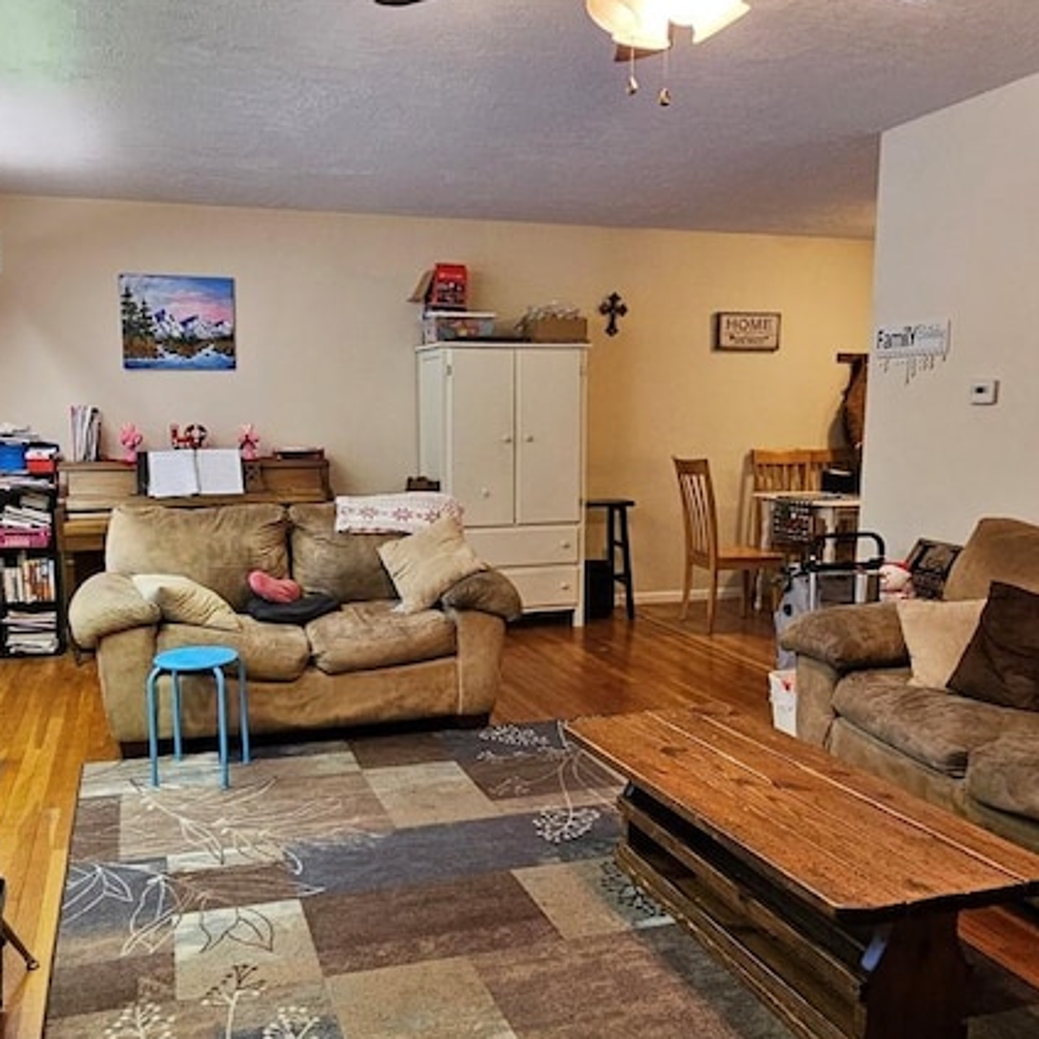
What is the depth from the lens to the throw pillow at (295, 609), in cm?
407.8
